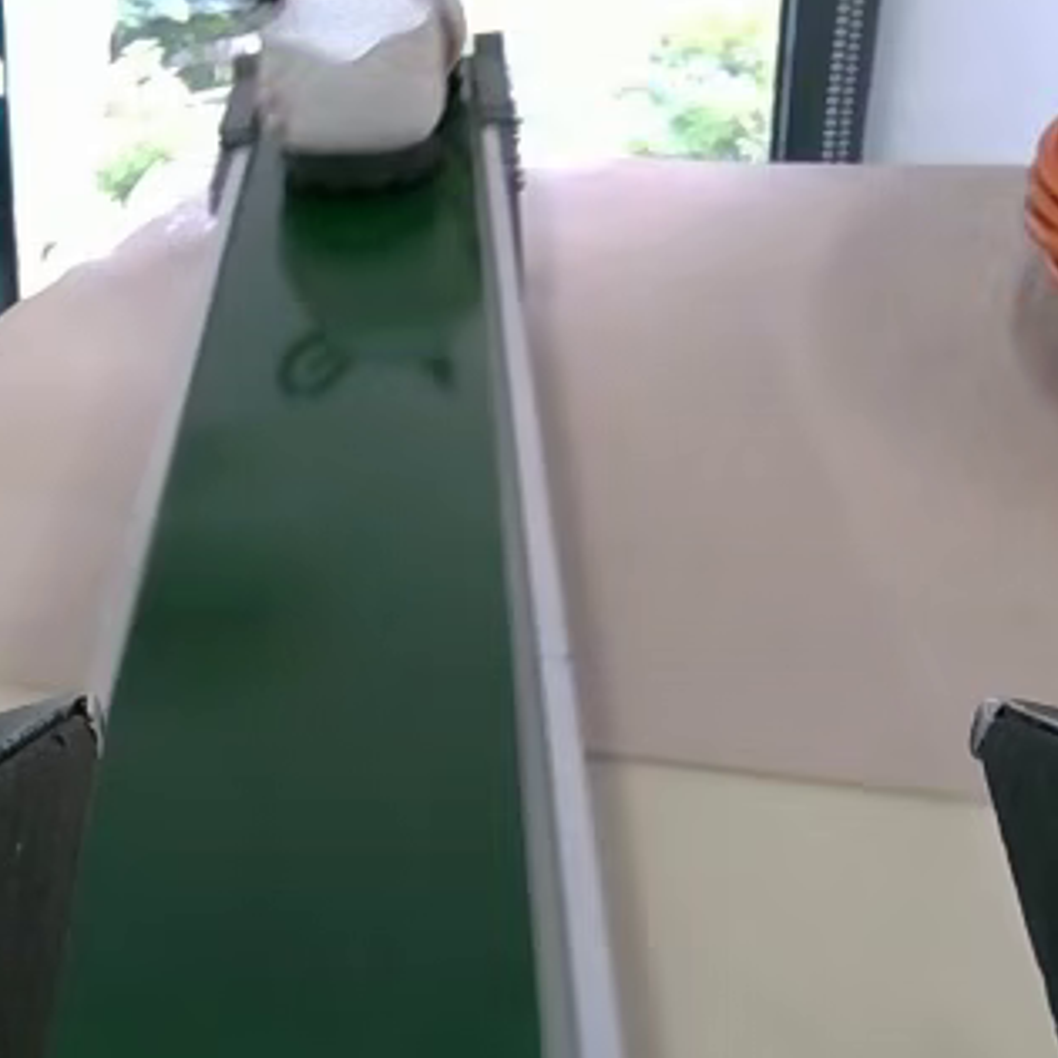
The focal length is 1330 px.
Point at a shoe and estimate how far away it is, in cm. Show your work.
Position in the image: (361, 21)
Endpoints: (259, 59), (461, 8)
Span in pixels = sqrt((461 - 259)**2 + (59 - 8)**2) = 208 px
Actual span ~ 7.0 cm
Depth = focal length * actual span / span in pixels = 1330 * 7.0 / 208 = 44.8 cm
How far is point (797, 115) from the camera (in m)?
0.728
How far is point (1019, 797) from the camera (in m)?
0.099
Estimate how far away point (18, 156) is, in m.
0.686
